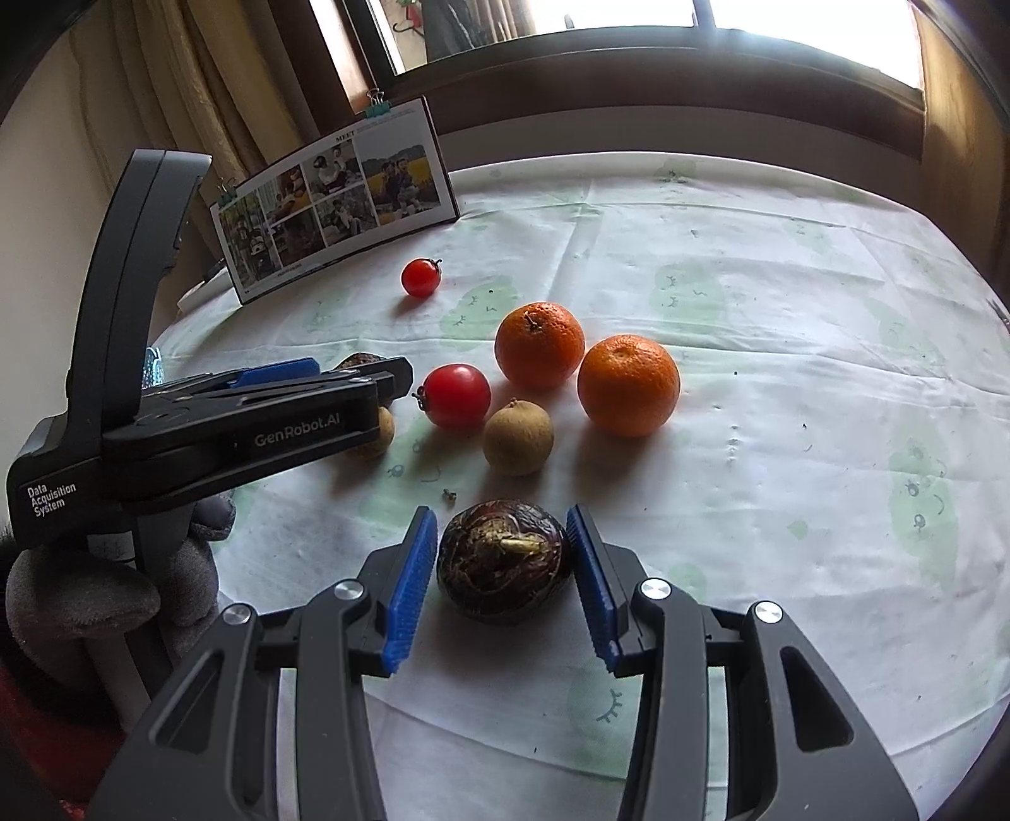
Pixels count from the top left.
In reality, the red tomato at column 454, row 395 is 0.032 m wide.
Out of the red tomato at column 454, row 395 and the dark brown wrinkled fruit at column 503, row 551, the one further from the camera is the red tomato.
